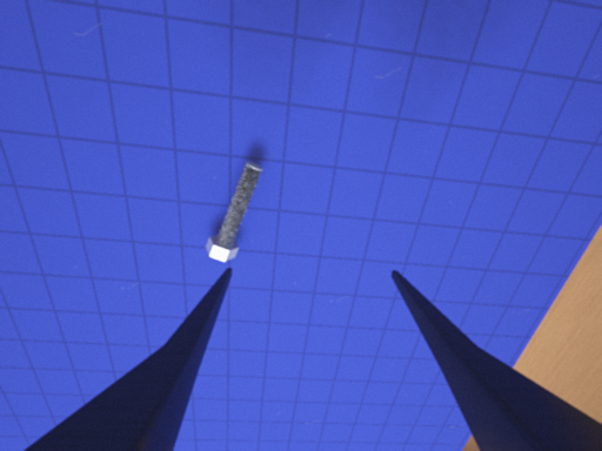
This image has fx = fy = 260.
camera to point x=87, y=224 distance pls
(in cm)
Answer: approximately 18.6 centimeters
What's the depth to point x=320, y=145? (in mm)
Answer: approximately 171 millimeters
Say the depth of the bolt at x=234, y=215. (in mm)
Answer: approximately 174 millimeters
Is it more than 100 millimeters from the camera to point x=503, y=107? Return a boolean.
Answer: true
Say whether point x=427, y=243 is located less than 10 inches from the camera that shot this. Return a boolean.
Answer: true
